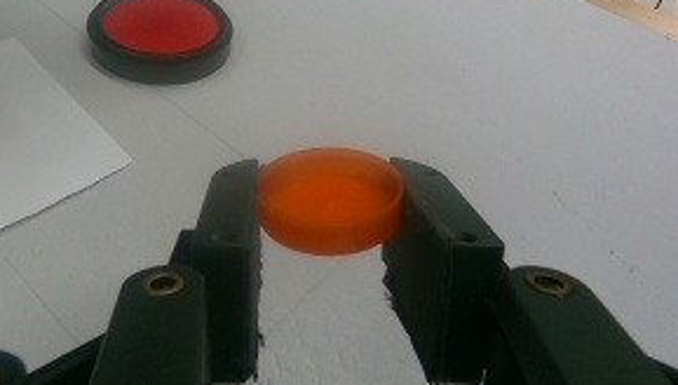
- Between the point at (327, 78) and the point at (658, 41), which is at greater depth?
(A) the point at (327, 78)
(B) the point at (658, 41)
- B
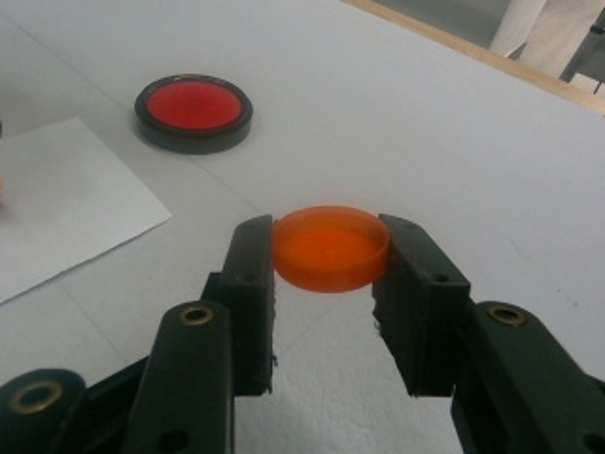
- Between the point at (362, 434) and the point at (89, 131), which is at greater depth?
(A) the point at (362, 434)
(B) the point at (89, 131)
- B
